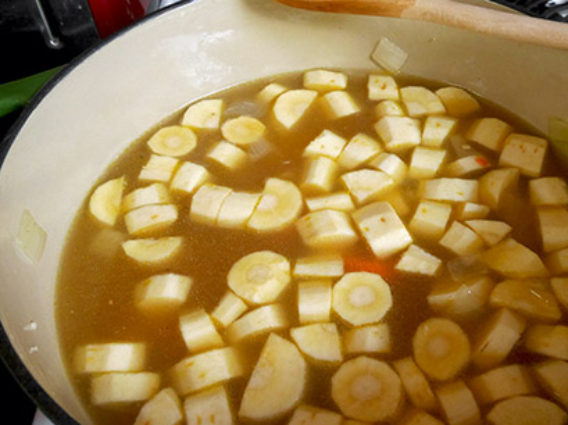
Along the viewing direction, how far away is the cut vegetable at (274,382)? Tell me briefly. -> Maybe 0.406 m.
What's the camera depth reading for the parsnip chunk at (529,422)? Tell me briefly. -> 0.392 m.
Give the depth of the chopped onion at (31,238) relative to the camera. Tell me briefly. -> About 0.440 m from the camera.
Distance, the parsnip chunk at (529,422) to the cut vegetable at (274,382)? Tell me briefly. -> About 0.097 m.
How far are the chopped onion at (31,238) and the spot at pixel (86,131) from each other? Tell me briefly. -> Somewhere around 0.060 m.
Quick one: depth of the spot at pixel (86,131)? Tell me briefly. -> That's 0.474 m.
